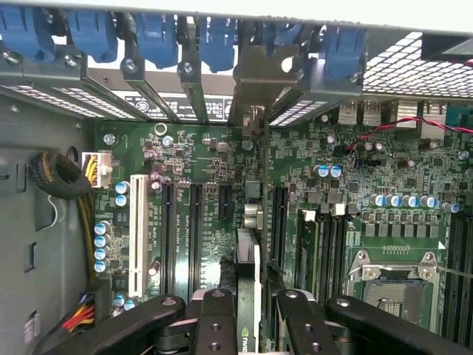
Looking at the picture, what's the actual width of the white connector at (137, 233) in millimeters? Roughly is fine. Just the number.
12
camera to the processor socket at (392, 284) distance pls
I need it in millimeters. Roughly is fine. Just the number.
226
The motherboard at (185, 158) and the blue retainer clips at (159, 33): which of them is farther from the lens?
motherboard
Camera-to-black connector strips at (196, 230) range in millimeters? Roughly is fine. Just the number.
217
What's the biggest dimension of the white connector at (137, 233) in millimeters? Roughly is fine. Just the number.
85
